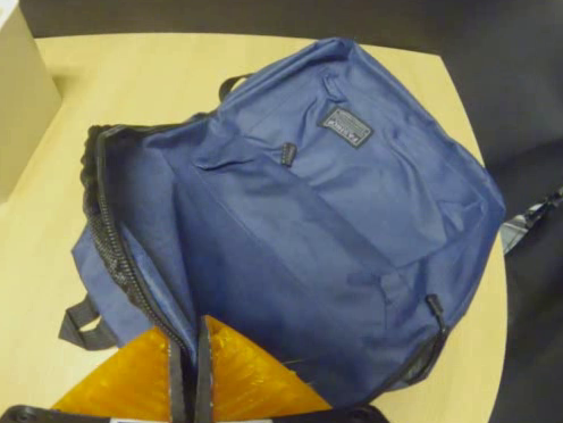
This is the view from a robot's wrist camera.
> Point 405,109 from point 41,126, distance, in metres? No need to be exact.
0.45 m.
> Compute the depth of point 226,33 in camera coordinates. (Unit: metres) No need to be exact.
0.51 m.
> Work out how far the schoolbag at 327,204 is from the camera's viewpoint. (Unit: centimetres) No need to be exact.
34 cm.
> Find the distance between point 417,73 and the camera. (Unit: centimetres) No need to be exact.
48 cm.
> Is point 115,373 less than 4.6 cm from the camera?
No.
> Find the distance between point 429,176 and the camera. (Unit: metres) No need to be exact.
0.34 m.
